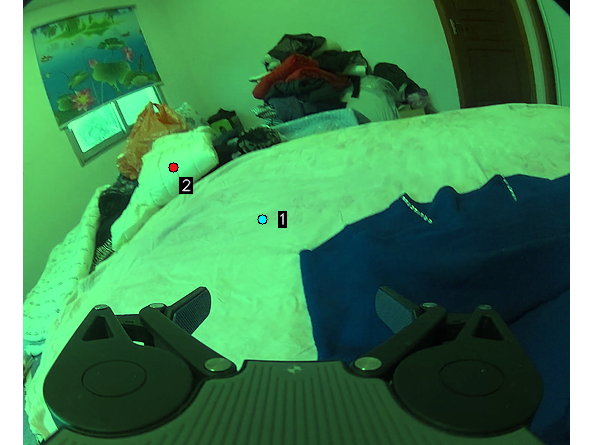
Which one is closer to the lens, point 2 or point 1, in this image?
Point 1, I think.
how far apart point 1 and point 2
I'd say 47.3 centimeters.
